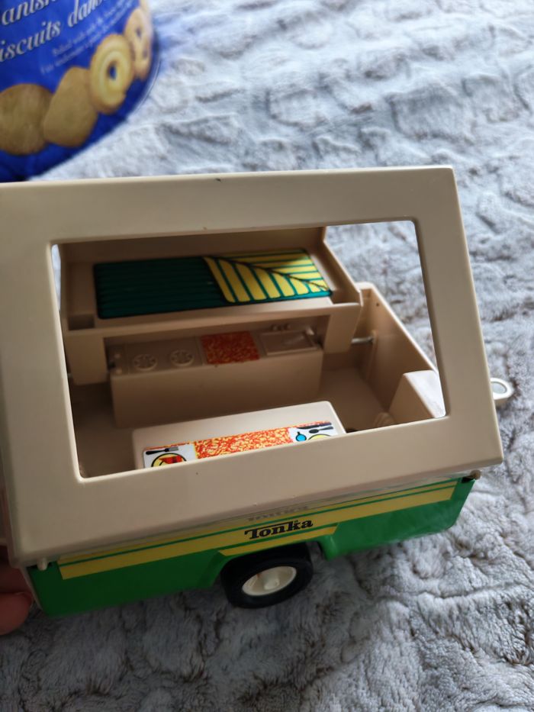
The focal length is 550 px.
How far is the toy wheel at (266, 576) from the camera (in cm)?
29.0
